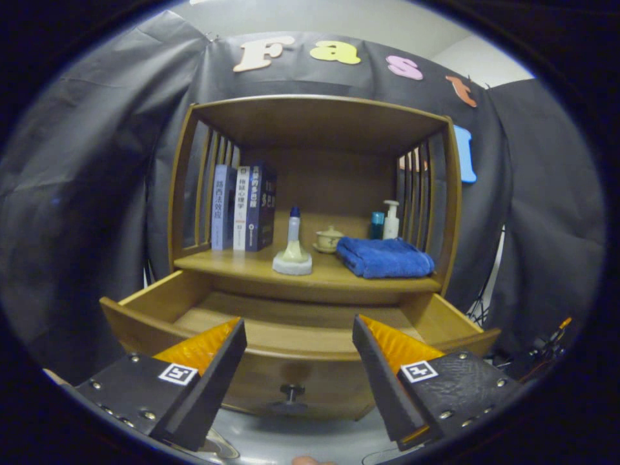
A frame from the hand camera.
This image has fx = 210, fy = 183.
Query: depth from camera for the saucer at (329, 239)
A rough figure will do.
Result: 0.57 m
Query: Depth-wise, the countertop at (245, 265) or the blue cap at (294, 211): which comes first?
Result: The countertop
Query: How far from the camera would you say the folded blue towel at (384, 257) is? A rough figure will do.
Result: 0.37 m
